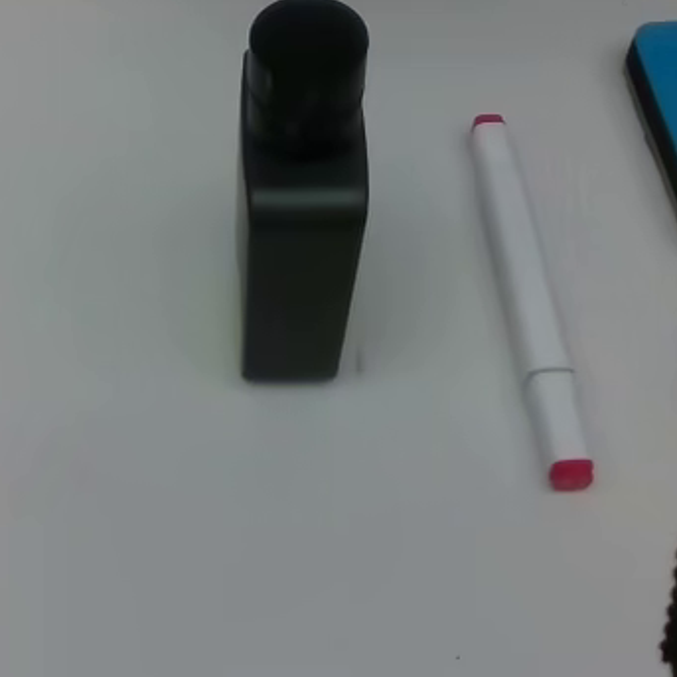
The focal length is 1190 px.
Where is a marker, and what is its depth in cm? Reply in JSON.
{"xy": [529, 295], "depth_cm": 42.1}
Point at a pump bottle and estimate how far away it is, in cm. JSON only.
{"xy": [302, 224], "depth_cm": 33.3}
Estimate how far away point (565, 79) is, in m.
0.500
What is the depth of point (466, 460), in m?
0.399
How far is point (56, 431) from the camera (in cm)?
40.1
